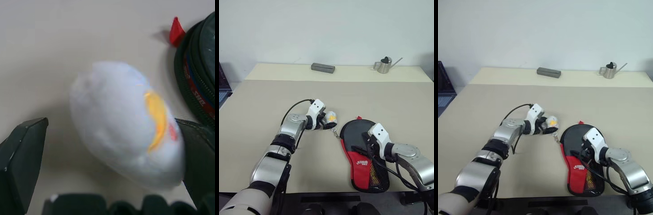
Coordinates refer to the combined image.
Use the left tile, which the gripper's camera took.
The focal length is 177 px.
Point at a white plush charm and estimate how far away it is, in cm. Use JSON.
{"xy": [123, 121], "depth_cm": 6.8}
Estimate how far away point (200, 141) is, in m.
0.070
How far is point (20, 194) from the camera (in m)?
0.064
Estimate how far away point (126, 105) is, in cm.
6.9
